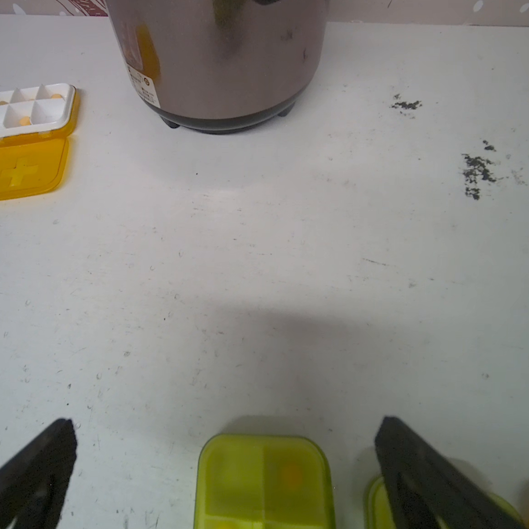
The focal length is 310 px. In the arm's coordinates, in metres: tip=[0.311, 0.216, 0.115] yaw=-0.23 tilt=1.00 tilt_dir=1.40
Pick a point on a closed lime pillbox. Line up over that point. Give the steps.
Closed lime pillbox: at (262, 480)
Where the gripper would land: (244, 442)
Gap right in the image ≈ 0.010 m
Gap up in the image ≈ -0.016 m
Image right, in the arm's axes = (cos(yaw), sin(yaw)) = (cos(-0.23), sin(-0.23)) = (0.974, -0.228)
Image up, in the arm's axes = (-sin(yaw), cos(yaw)) = (0.228, 0.974)
Move = gap right × image right + gap up × image up = 0.010 × (0.974, -0.228) + (-0.016) × (0.228, 0.974) = (0.006, -0.018) m
Goal = tip + move = (0.311, 0.216) + (0.006, -0.018) = (0.317, 0.198) m
Length of the move = √(0.006² + (-0.018)²) = 0.019 m
Lined up already (within 0.02 m)? 0.019 < 0.02, so yes
